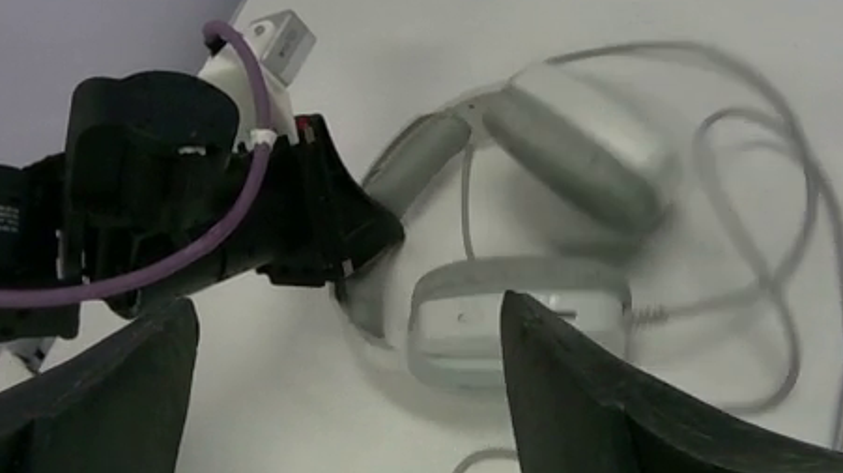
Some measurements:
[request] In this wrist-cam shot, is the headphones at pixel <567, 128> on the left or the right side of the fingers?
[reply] My answer: right.
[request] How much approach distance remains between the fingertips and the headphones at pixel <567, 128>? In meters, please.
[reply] 0.178 meters.
